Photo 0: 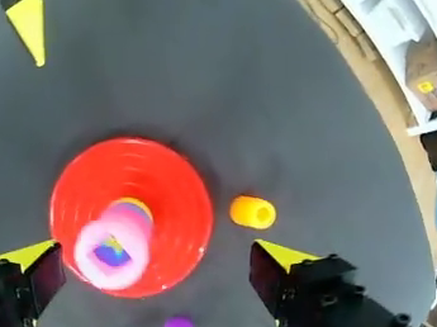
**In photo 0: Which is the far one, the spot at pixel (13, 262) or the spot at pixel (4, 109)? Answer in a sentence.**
That would be the spot at pixel (4, 109).

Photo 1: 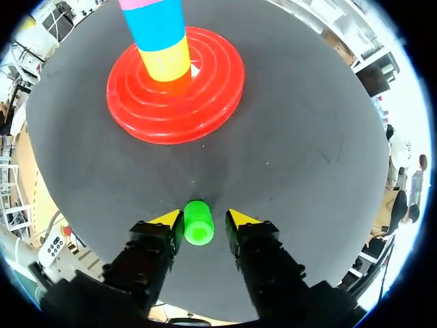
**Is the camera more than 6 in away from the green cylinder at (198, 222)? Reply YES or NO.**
NO

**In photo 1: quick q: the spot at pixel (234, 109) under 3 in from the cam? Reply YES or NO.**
NO

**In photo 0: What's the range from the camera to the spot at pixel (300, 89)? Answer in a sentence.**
Its depth is about 13.1 in.

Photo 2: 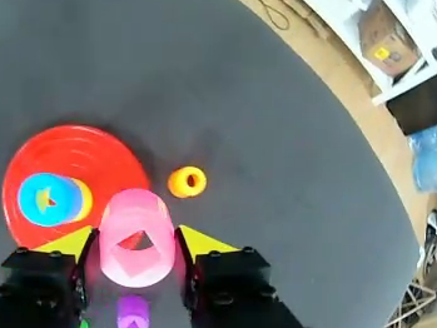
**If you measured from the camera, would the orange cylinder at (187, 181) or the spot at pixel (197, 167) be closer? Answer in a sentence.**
The orange cylinder at (187, 181) is closer.

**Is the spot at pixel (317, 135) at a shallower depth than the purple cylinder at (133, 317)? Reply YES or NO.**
NO

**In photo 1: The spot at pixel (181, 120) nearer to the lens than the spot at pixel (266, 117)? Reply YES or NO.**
YES

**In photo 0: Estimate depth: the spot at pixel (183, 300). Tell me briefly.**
Somewhere near 10.9 in.

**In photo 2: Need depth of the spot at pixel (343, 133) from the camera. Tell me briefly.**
Around 15.4 in.

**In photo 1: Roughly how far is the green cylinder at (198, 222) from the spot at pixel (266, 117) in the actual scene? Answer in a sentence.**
My estimate is 5.2 in.

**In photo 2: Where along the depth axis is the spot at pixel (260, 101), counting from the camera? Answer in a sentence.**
I'd estimate 13.8 in.

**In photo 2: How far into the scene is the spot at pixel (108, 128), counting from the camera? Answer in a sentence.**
That's 11.3 in.

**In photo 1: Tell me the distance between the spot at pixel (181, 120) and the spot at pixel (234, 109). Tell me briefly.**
roughly 2.4 in

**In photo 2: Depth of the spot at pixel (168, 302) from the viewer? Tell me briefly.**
Around 11.2 in.

